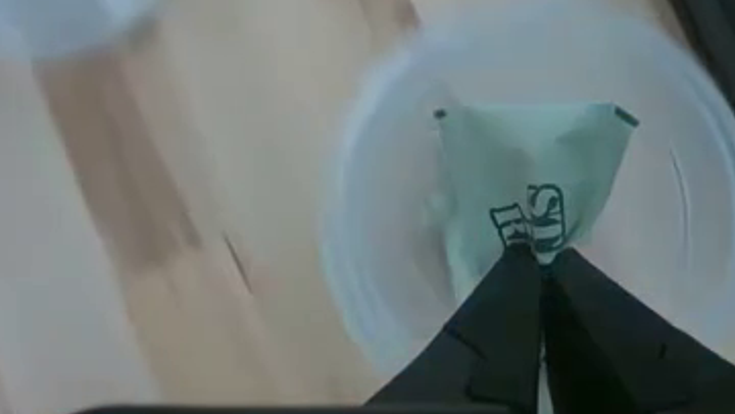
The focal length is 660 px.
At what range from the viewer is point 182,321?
0.791ft

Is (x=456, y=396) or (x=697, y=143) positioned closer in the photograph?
(x=456, y=396)

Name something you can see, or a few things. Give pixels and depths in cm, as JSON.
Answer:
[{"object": "mint-green packet", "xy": [525, 176], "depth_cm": 11.4}]

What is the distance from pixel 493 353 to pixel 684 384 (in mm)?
19

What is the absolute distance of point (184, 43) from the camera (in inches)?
9.80

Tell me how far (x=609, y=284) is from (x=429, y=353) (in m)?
0.032

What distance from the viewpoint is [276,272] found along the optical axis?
0.792 feet

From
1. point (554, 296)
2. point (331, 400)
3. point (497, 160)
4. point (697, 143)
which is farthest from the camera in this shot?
point (331, 400)

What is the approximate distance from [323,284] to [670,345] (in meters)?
0.178

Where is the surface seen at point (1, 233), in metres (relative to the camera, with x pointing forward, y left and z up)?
(0.245, 0.119, -0.008)

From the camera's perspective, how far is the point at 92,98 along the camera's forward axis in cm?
24.8

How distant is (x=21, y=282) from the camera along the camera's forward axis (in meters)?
0.244

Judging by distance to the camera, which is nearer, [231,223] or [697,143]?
[697,143]

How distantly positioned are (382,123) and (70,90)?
0.135 meters

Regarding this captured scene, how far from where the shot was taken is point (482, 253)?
12.6 cm

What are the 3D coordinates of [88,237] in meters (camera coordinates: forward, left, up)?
(0.244, 0.091, -0.010)

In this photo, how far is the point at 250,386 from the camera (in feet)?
0.783

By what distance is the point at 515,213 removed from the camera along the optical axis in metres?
0.116
